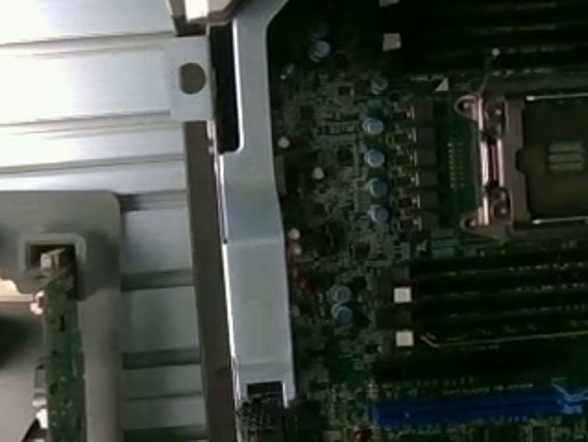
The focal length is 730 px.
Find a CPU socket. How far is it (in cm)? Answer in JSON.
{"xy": [564, 143], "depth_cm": 34.5}
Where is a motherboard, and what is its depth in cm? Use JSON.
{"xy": [557, 178], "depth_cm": 34.5}
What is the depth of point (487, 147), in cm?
34.3
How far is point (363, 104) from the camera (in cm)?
34.5
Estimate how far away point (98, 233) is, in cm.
36.0
